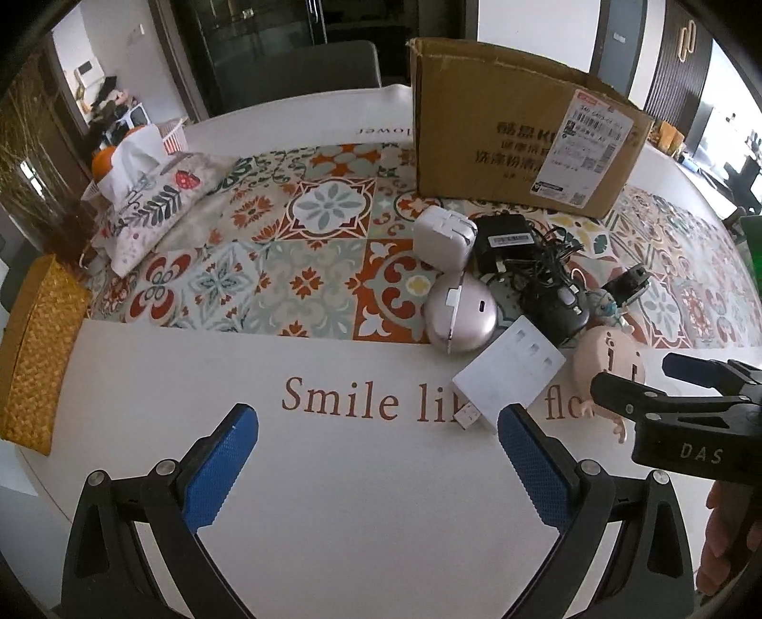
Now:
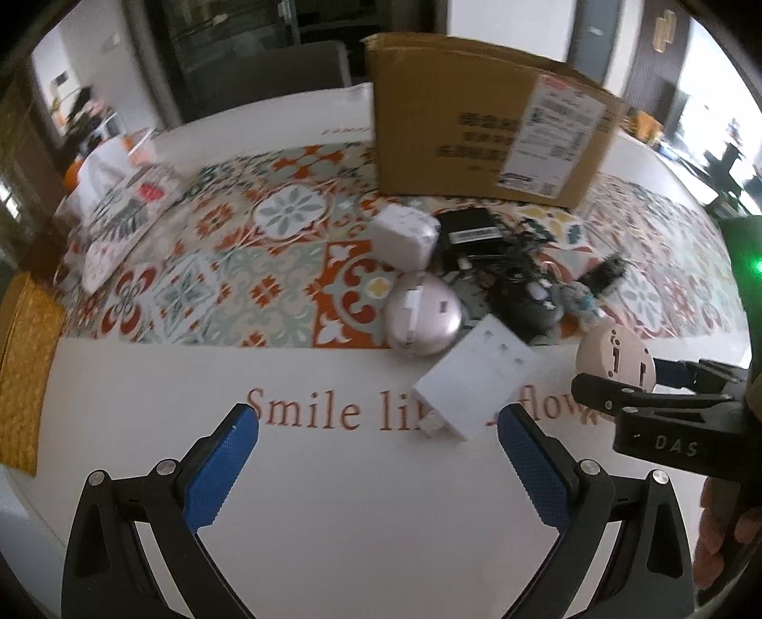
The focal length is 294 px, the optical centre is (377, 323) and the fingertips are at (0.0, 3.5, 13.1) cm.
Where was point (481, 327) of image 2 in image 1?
[514, 327]
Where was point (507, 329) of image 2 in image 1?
[538, 330]
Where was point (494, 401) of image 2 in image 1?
[525, 397]
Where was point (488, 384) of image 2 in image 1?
[520, 381]
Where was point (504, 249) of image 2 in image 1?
[537, 255]
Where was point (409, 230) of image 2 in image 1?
[452, 231]
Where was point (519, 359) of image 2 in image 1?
[548, 359]
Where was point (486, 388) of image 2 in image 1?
[518, 386]
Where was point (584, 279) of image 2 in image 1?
[608, 287]
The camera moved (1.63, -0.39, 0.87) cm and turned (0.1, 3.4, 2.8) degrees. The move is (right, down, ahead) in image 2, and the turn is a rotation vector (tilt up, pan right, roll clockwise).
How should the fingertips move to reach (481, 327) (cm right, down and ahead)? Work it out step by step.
In image 1: (514, 327)
Lens distortion: too large to triangulate
Depth by eye ≈ 18.8 cm
Right of the camera ≈ 6.9 cm
Down from the camera ≈ 0.2 cm
Offset = (right, down, depth) − fingertips = (6.9, 0.2, 18.8) − (0.0, 3.5, 13.1) = (6.9, -3.3, 5.7) cm
Is that point where the fingertips would close? no
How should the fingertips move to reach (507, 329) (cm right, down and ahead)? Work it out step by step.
In image 1: (538, 330)
Lens distortion: too large to triangulate
Depth by eye ≈ 18.7 cm
Right of the camera ≈ 8.9 cm
Down from the camera ≈ 0.4 cm
Offset = (right, down, depth) − fingertips = (8.9, 0.4, 18.7) − (0.0, 3.5, 13.1) = (8.9, -3.1, 5.6) cm
Is that point where the fingertips would close? no
